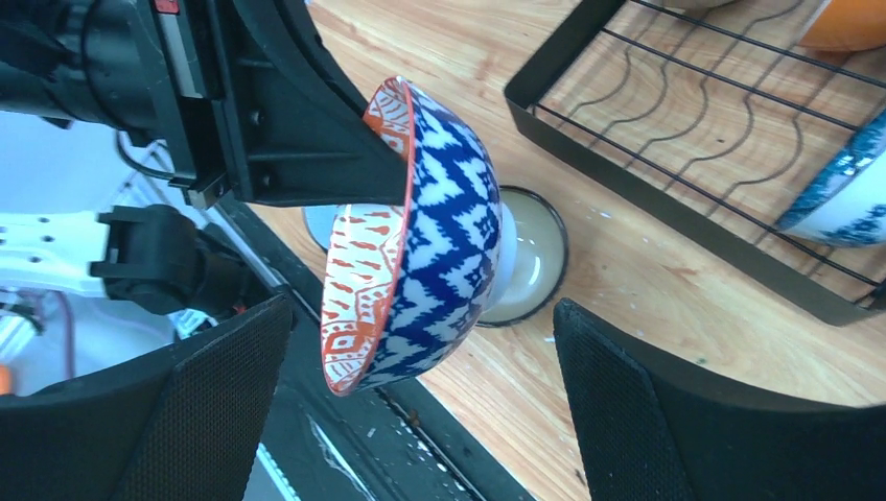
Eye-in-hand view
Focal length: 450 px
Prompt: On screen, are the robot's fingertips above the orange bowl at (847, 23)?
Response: No

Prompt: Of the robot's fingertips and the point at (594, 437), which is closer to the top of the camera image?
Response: The robot's fingertips

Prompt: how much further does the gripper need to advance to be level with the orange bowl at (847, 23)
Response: Roughly 21.1 centimetres

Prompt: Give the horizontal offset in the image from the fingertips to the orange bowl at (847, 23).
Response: Right: 26.4 centimetres

